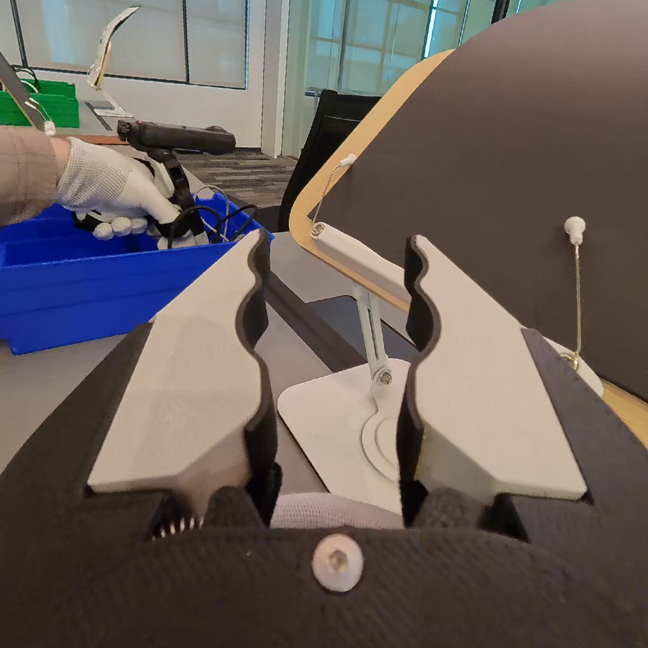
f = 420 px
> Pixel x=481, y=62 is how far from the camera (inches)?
13.1 inches
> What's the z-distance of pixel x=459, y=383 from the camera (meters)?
0.079 meters
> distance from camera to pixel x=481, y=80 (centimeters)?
31.9 centimeters
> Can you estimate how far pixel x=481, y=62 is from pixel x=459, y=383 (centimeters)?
36.6 centimeters
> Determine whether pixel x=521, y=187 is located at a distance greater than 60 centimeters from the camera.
Nope
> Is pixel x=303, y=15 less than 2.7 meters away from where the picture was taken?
Nope
